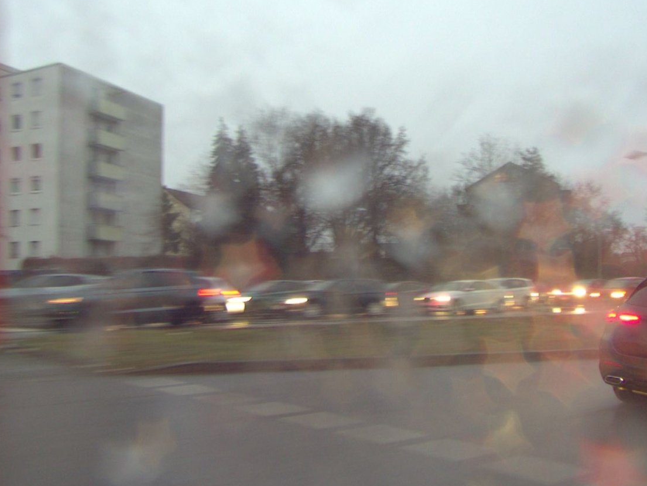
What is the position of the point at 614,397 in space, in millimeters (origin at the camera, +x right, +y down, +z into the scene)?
(2694, 1375, 5458)

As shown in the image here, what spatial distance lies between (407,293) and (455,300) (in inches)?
144

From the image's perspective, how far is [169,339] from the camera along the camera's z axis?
1060cm

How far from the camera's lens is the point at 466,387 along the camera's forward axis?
289 inches

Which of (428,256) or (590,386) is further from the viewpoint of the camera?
(428,256)

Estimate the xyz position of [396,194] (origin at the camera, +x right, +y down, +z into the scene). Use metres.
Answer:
(5.37, -3.41, 43.55)

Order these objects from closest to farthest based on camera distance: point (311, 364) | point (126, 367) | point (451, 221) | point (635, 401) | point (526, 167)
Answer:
point (635, 401) → point (126, 367) → point (311, 364) → point (451, 221) → point (526, 167)

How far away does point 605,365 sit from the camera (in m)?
5.70

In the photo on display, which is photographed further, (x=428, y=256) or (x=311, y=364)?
(x=428, y=256)

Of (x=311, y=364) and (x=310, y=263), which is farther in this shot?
(x=310, y=263)

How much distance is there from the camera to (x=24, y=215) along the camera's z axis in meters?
50.0

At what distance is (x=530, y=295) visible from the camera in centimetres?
3173

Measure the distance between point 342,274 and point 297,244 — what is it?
15.1ft

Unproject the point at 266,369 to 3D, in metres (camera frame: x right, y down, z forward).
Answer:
(-0.87, 1.83, 8.58)

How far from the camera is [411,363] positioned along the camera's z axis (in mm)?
9107

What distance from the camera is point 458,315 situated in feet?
57.3

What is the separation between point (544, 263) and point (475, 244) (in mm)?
8052

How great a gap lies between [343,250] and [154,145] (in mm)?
25194

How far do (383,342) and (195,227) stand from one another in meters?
31.1

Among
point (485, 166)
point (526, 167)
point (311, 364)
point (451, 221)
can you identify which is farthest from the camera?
point (526, 167)

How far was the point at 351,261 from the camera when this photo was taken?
46205mm

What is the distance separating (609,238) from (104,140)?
52.4m

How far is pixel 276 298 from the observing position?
2048 centimetres
